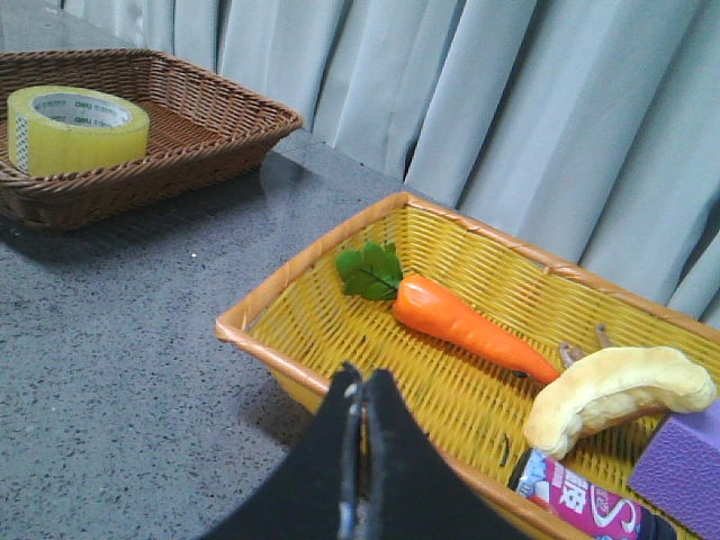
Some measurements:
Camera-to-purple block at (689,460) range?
Approx. 0.335 metres
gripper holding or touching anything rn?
Nothing visible in its grip
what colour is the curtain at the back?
The curtain is a pale bluish grey.
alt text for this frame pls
Wrist camera view of two woven baskets on a speckled grey surface, one with toy food and other small items, the other with a roll of tape.
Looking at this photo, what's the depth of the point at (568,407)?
Approx. 0.363 metres
